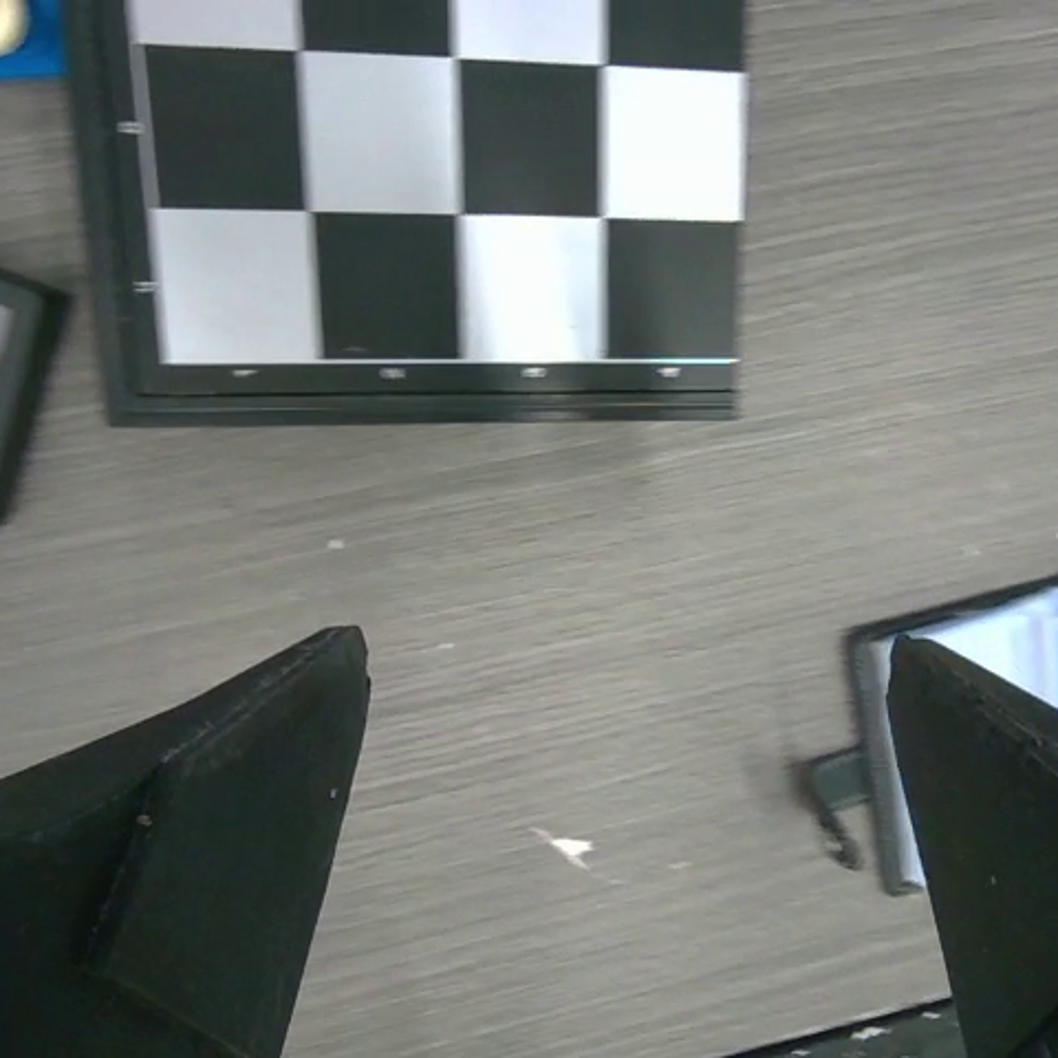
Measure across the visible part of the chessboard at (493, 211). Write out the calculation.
Actual size ≈ 15.7 cm
Edges: (87, 211), (741, 211)
Size in the image = 741 - 87 = 654 px
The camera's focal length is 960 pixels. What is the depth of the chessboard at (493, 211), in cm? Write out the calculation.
Distance = focal length * actual size / size in the image = 960 * 15.7 / 654 = 23.0 cm
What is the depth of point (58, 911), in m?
0.07
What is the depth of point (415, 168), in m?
0.23
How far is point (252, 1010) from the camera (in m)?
0.10
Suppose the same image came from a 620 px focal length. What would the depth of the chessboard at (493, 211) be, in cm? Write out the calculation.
Distance = focal length * actual size / size in the image = 620 * 15.7 / 654 = 14.9 cm
